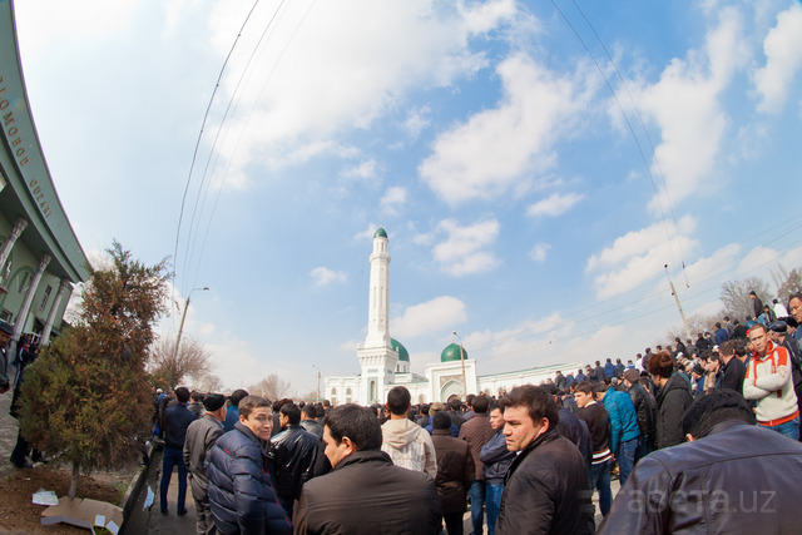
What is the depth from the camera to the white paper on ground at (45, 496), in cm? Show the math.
Edges: (32, 496), (58, 499)
Physical size across the line of sight ≈ 30.7 cm
Size in the image = √((58 - 32)² + (499 - 496)²) = 26 px
Focal length ≈ 410 px
Distance from the camera = focal length · physical size / size in the image = 410 · 30.7 / 26 = 484.1 cm
